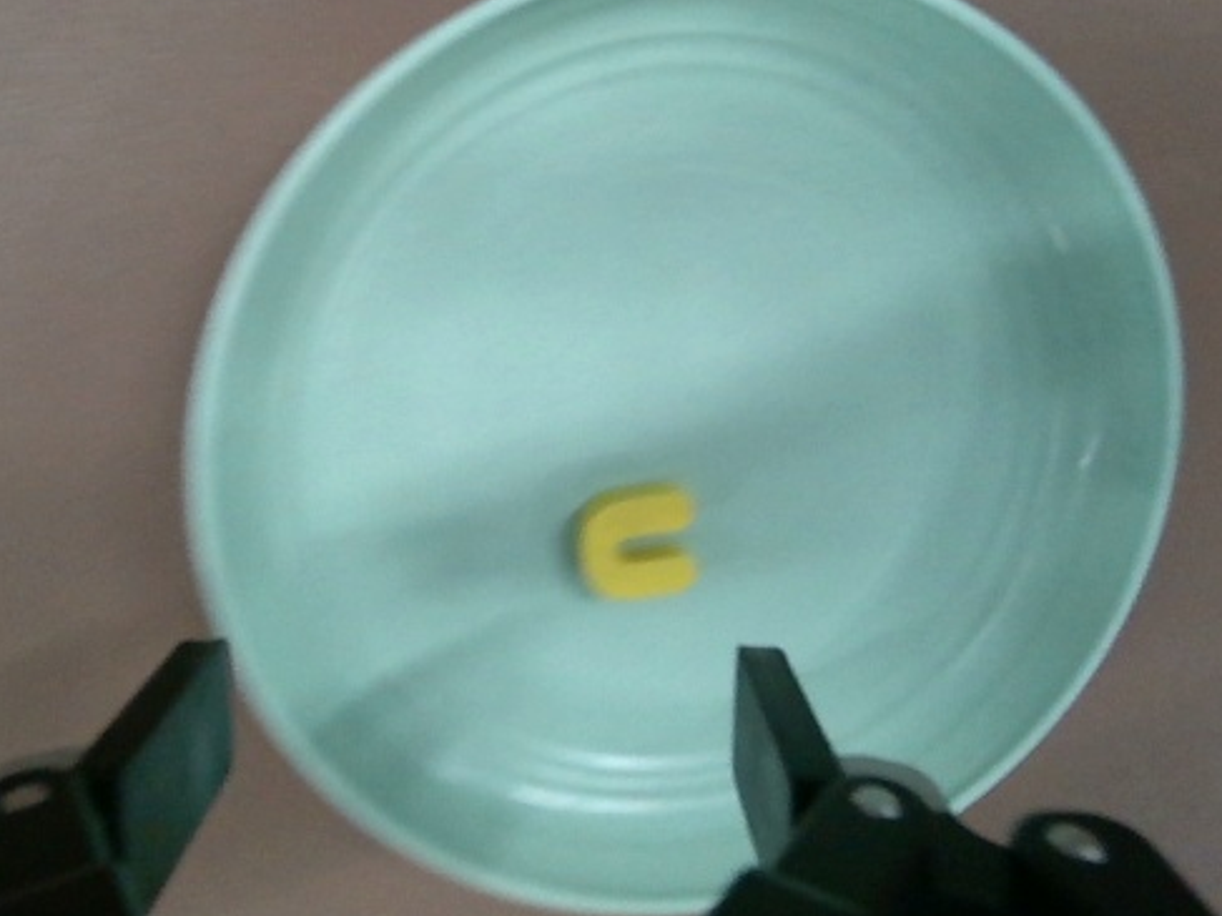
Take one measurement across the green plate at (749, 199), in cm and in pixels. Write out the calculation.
Actual size ≈ 19.5 cm
Edge pixels: (208, 605), (1157, 234)
Apparent size = √((1157 − 208)² + (605 − 234)²) = 1019 px
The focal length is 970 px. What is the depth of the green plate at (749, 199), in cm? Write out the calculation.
Distance = focal length × actual size ÷ apparent size = 970 × 19.5 ÷ 1019 = 18.6 cm
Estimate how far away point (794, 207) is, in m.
0.20
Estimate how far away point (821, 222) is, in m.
0.20
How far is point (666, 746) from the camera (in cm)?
22.0
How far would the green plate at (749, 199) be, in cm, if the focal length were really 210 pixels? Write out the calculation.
Distance = focal length × actual size ÷ apparent size = 210 × 19.5 ÷ 1019 = 4.0 cm
